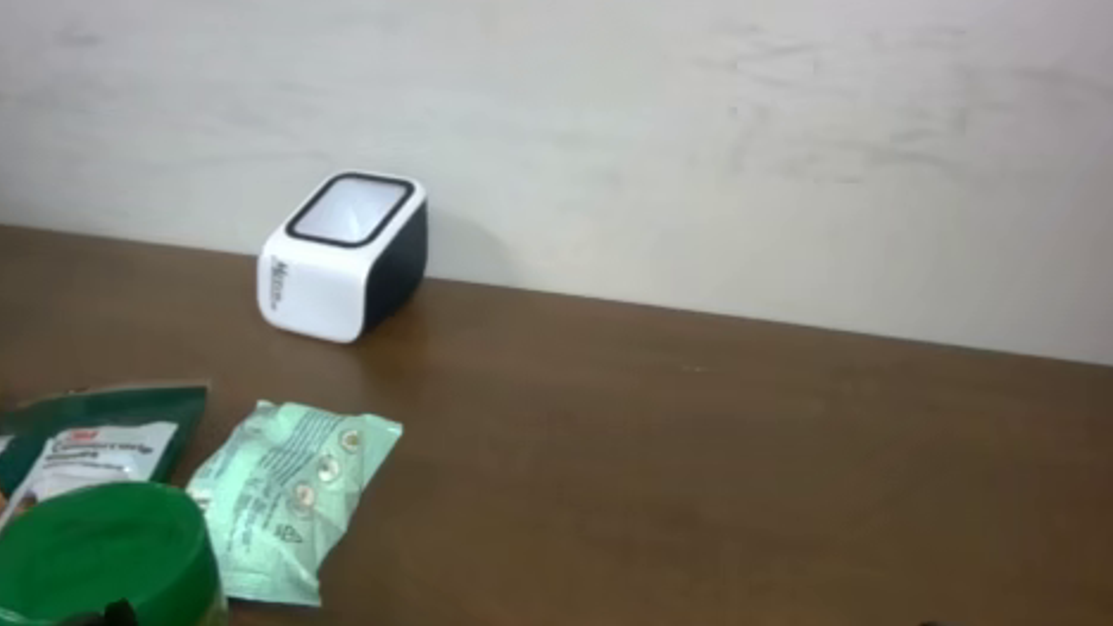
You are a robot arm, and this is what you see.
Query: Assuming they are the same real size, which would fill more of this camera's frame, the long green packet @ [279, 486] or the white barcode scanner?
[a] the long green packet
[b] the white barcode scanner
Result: a
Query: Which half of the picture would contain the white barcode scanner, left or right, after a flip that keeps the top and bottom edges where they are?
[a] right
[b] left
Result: a
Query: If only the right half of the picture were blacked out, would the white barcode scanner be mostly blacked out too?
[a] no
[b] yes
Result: a
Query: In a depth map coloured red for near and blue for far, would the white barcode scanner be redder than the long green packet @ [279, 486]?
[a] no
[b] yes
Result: a
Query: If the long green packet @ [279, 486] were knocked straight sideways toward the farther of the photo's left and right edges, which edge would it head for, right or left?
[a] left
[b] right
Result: b
